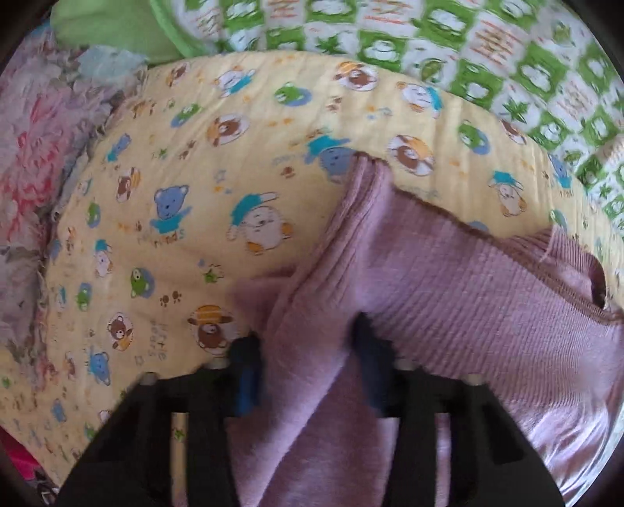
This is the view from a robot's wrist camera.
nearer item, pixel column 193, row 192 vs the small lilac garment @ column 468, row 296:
the small lilac garment @ column 468, row 296
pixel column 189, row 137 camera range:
15.4 centimetres
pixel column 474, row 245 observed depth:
10.0 centimetres
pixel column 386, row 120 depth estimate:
14.1 centimetres
